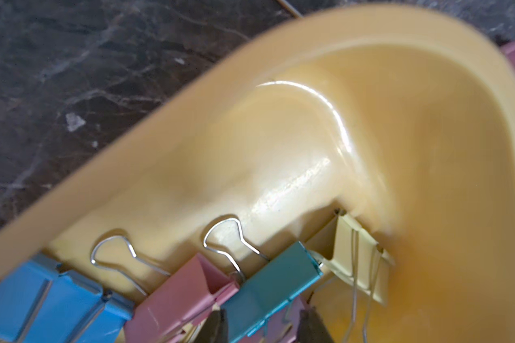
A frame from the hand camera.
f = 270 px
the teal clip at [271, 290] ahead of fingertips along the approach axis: 28 millimeters
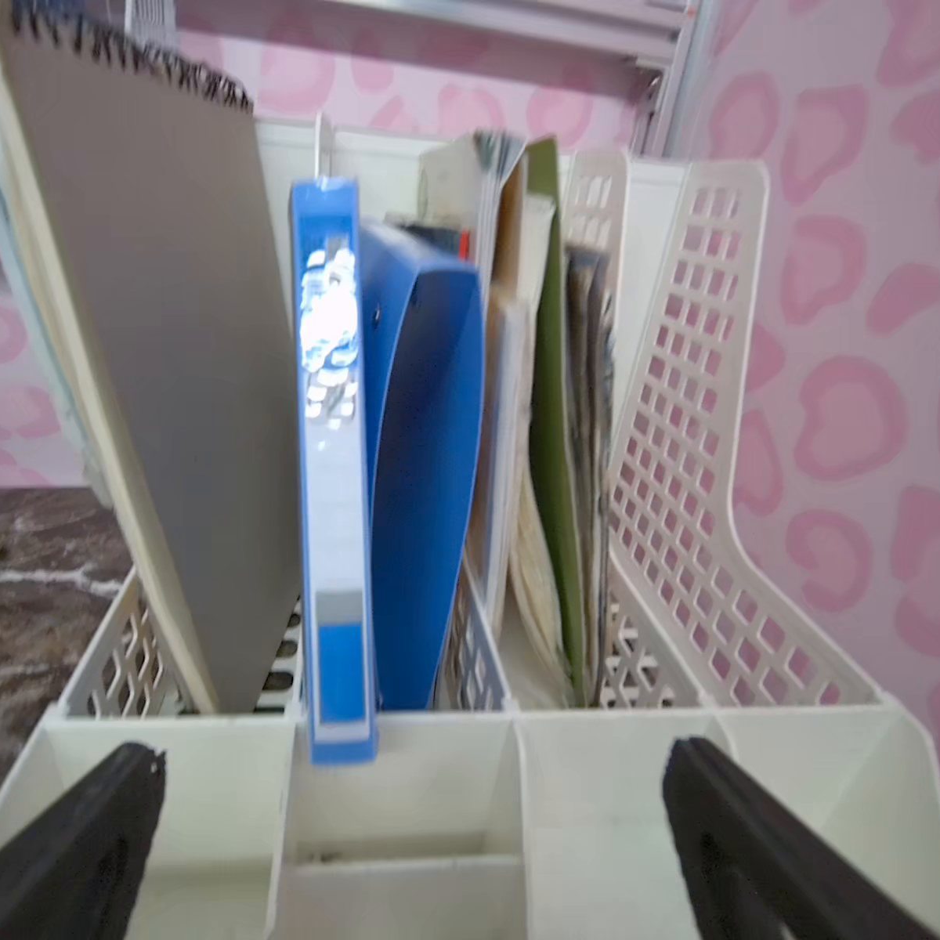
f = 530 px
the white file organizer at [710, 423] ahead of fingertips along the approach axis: 243 millimeters
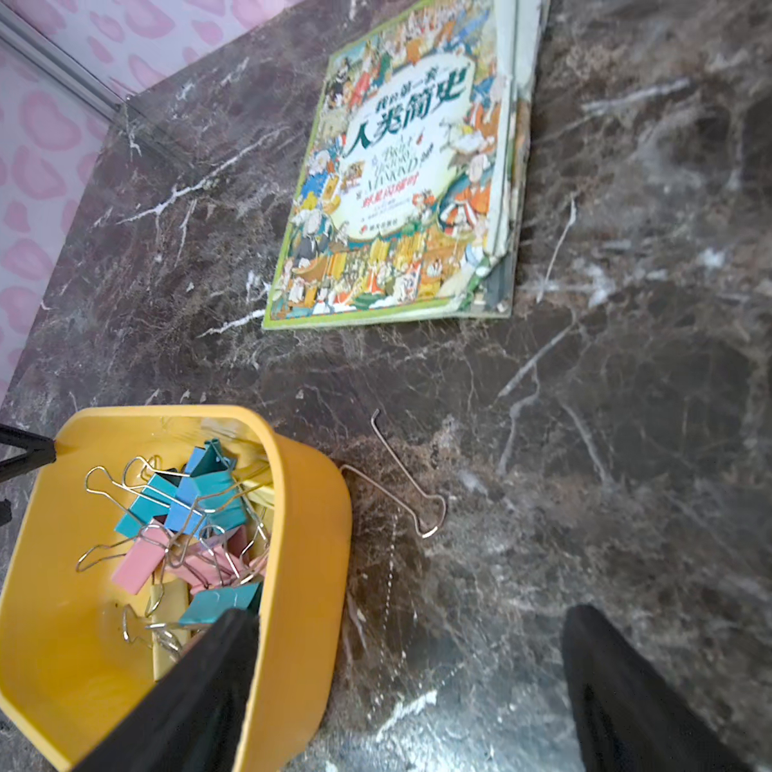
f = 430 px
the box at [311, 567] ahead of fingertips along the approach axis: 73 millimeters
